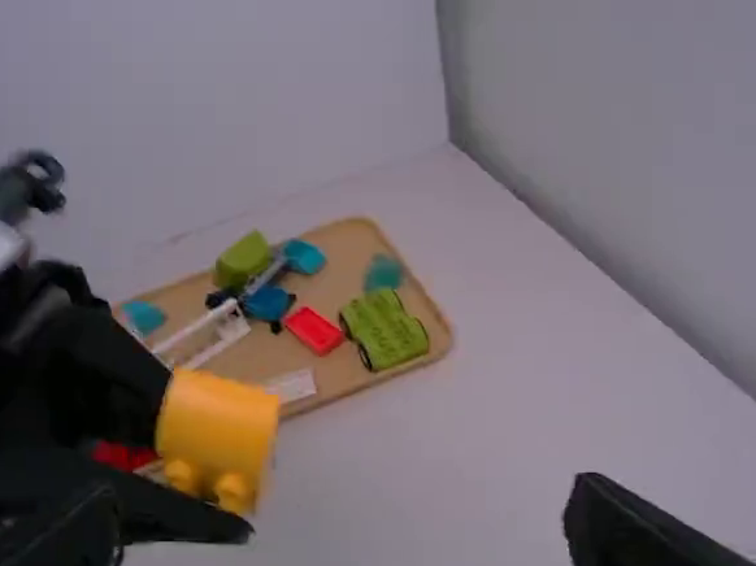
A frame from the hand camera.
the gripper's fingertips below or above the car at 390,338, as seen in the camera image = below
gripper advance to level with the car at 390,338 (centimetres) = 34.5
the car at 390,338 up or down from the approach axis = down
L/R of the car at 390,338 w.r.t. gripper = right
